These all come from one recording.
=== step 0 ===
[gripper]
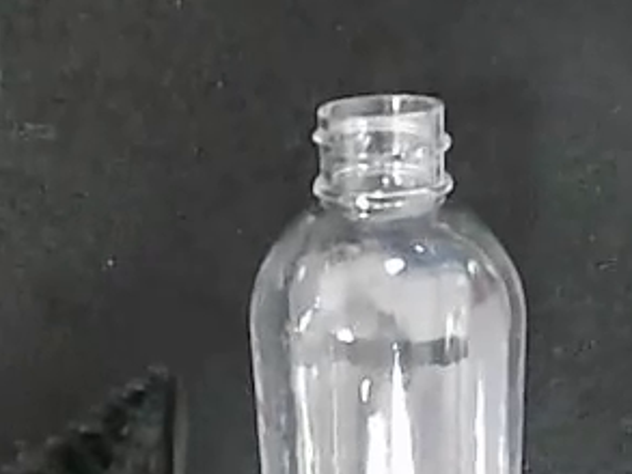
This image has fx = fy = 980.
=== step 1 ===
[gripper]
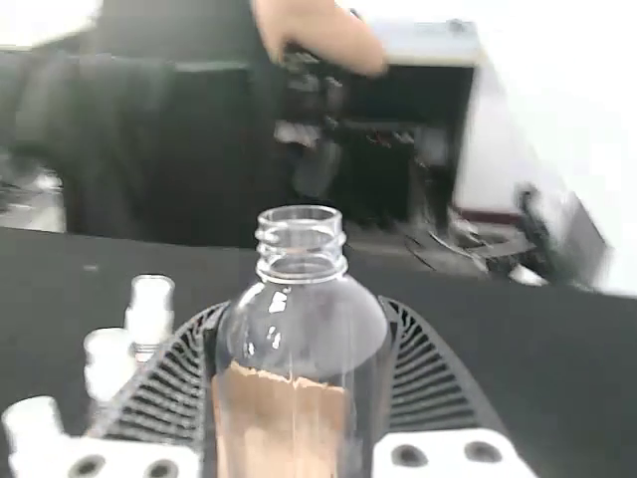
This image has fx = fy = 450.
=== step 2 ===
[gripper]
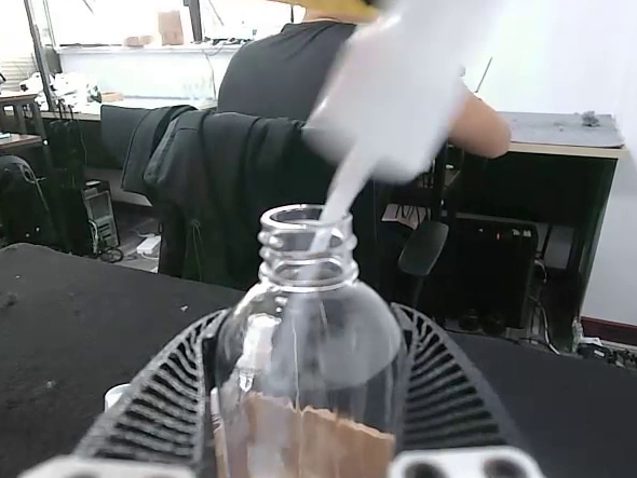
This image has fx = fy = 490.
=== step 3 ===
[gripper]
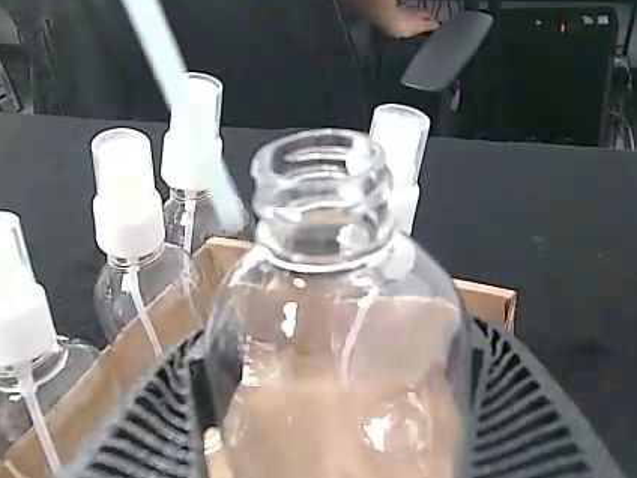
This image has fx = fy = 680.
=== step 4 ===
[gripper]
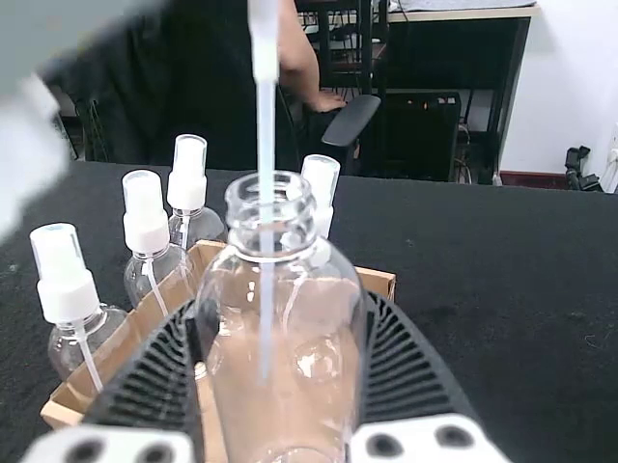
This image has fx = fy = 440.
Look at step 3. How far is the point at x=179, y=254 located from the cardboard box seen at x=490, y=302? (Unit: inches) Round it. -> Around 5 inches.
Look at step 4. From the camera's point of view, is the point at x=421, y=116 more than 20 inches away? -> Yes
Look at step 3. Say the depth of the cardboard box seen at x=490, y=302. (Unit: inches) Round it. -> That's 11 inches.
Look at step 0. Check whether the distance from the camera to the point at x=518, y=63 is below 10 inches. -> Yes
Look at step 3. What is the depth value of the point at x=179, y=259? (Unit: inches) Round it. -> It's 10 inches away.
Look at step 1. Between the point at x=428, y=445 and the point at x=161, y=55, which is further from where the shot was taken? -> I think the point at x=161, y=55.
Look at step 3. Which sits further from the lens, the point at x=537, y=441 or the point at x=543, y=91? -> Looks like the point at x=543, y=91.
